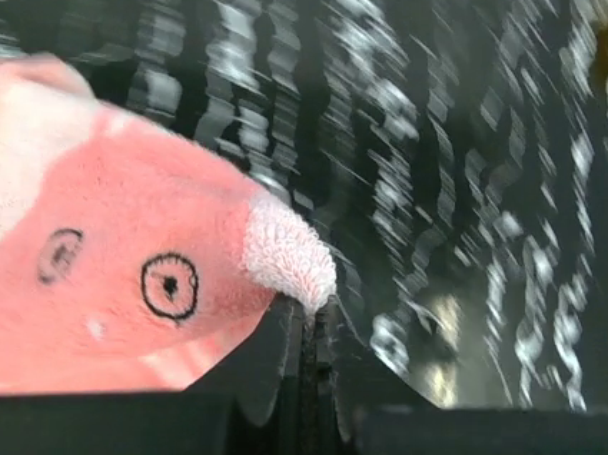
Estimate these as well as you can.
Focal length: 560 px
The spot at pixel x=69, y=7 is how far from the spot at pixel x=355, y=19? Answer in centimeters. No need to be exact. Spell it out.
Twenty-two centimetres
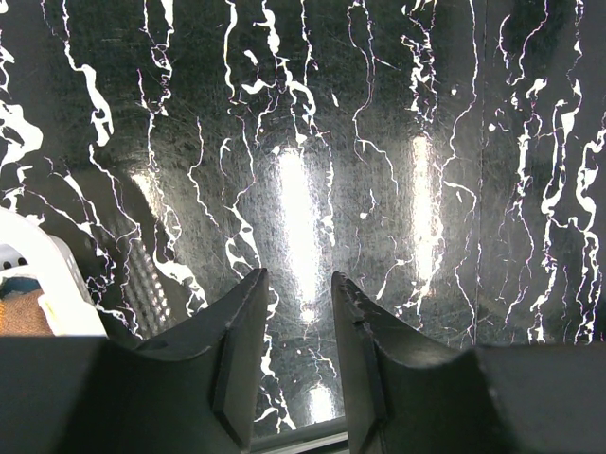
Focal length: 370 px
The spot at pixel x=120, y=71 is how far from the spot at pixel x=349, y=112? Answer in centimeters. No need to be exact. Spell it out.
Seventeen centimetres
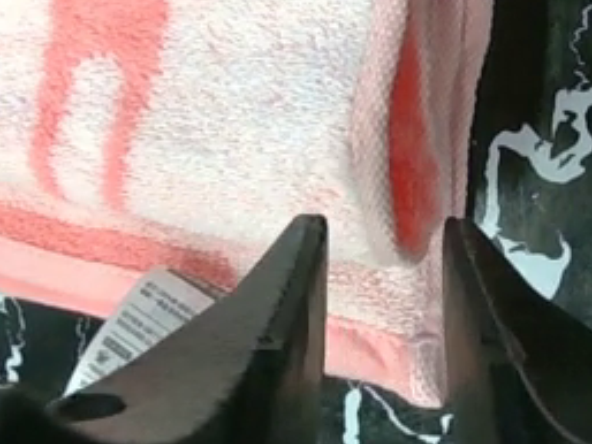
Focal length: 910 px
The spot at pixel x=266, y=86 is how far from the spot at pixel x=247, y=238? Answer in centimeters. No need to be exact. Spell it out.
Four centimetres
